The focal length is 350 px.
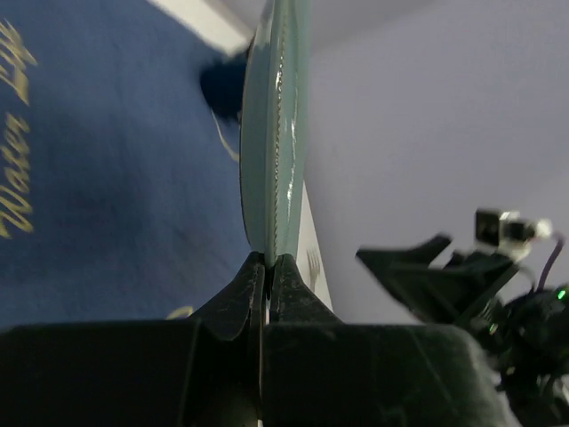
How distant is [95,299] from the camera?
27.9 cm

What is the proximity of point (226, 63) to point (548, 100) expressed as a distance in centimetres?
63.1

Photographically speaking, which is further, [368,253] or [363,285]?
[363,285]

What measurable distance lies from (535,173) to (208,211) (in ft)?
2.133

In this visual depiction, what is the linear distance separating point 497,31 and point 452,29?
8.6cm

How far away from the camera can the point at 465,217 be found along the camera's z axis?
74.0cm

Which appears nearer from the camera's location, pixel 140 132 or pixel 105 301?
pixel 105 301

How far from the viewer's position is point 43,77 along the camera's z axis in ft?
0.891

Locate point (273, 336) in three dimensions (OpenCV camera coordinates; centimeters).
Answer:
(-0.1, 1.2, 3.4)

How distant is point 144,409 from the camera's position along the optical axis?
3.0 cm

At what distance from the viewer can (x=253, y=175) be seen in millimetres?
125

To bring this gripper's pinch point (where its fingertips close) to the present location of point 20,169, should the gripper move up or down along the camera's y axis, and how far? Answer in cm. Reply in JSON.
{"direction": "up", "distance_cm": 5.1}

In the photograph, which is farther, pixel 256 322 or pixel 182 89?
pixel 182 89

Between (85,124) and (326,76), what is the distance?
68.2 centimetres

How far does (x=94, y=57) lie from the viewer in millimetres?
325

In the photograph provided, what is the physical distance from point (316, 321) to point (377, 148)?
2.583 feet

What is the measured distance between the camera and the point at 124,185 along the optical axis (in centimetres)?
32.9

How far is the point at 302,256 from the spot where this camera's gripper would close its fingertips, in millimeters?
563

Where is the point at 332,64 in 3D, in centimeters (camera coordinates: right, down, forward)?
(11.2, -38.2, 85.9)

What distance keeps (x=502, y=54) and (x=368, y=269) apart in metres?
0.621

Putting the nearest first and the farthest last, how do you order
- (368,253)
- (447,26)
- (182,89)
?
(368,253)
(182,89)
(447,26)

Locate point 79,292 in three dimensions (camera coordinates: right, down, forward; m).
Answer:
(-0.162, 0.057, 0.269)

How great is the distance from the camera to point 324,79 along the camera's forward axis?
2.845 ft

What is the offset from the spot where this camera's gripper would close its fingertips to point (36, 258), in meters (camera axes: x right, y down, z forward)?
(-0.173, 0.012, 0.096)

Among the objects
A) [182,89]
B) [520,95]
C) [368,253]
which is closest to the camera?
[368,253]

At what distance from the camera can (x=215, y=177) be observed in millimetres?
479

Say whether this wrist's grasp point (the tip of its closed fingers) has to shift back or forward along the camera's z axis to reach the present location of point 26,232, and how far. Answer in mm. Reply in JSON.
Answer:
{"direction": "forward", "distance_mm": 94}
